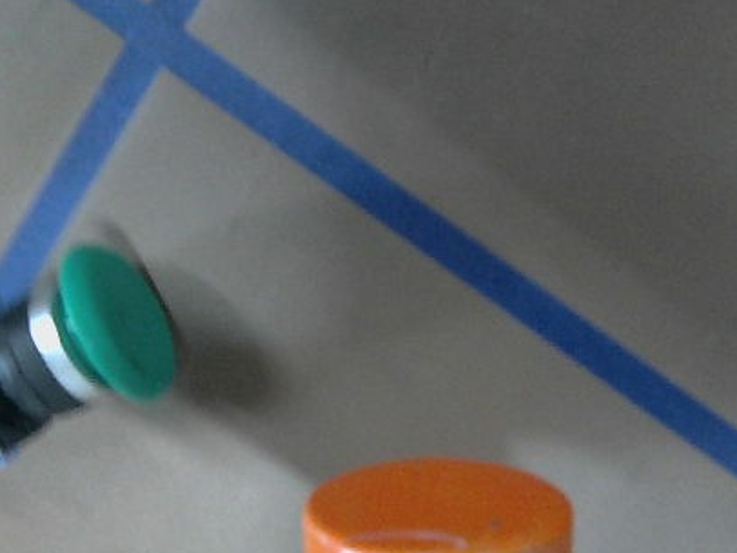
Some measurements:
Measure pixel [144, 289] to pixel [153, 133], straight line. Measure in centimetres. 3.8
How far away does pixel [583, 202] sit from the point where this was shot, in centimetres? 20.5
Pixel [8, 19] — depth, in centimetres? 20.6
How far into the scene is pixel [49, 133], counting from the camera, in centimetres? 20.9
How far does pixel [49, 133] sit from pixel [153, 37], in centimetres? 3.5
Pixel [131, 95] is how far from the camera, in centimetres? 20.7
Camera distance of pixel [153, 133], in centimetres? 20.8
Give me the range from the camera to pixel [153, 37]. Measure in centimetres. 20.5
